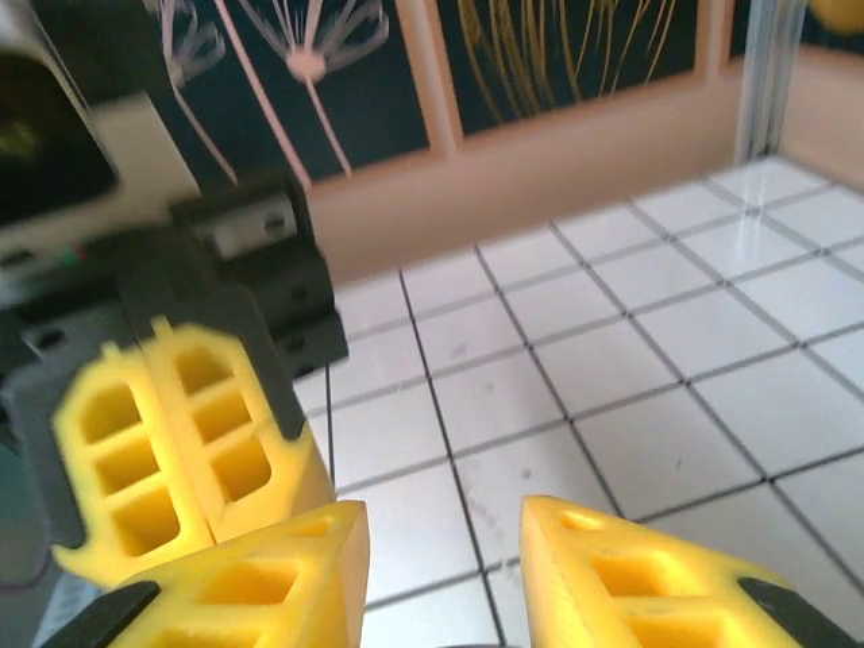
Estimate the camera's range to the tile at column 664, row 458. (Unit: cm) 38.4cm
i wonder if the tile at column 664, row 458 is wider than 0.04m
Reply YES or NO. YES
